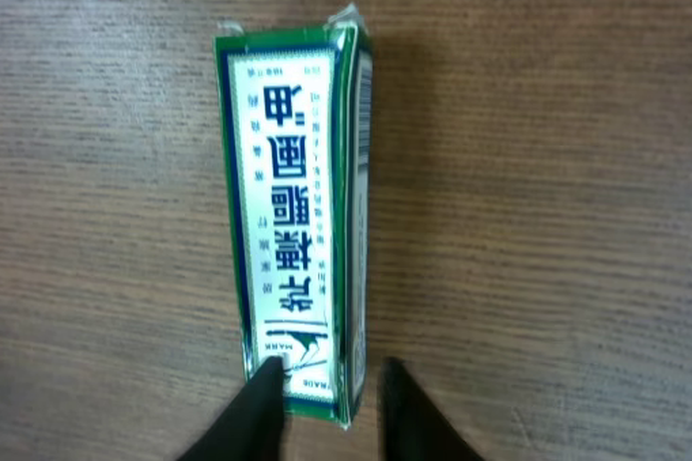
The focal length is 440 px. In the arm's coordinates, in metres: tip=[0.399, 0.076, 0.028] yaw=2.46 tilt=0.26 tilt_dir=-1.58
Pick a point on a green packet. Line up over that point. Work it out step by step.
Green packet: at (292, 72)
Where the gripper would land: (338, 357)
Gap right in the picture ≈ -0.009 m
Gap up in the picture ≈ 0.064 m
Picture right, in the arm's axes = (cos(yaw), sin(yaw)) = (cos(2.46), sin(2.46)) = (-0.777, 0.630)
Picture up, in the arm's axes = (-sin(yaw), cos(yaw)) = (-0.630, -0.777)
Move = gap right * picture right + gap up * picture up = -0.009 * (-0.777, 0.630) + 0.064 * (-0.630, -0.777) = (-0.033, -0.055) m
Target = tip + move = (0.399, 0.076) + (-0.033, -0.055) = (0.366, 0.021) m
Length of the move = sqrt((-0.033)^2 + (-0.055)^2) = 0.064 m
Lined up before the move (within 0.02 m)? 0.064 >= 0.02, so no
